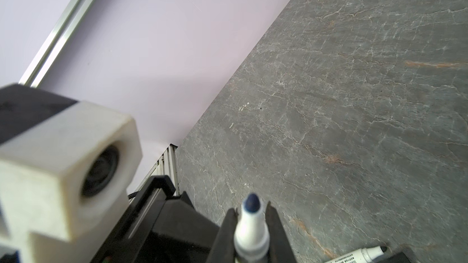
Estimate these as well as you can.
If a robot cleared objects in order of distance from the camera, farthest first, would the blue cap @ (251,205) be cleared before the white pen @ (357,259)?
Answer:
no
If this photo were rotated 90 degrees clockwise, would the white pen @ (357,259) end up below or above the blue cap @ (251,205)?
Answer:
below
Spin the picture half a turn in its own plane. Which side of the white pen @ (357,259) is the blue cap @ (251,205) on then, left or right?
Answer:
right
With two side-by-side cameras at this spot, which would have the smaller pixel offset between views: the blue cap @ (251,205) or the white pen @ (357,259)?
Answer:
the white pen
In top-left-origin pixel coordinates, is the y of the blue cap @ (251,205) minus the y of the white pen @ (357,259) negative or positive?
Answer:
negative
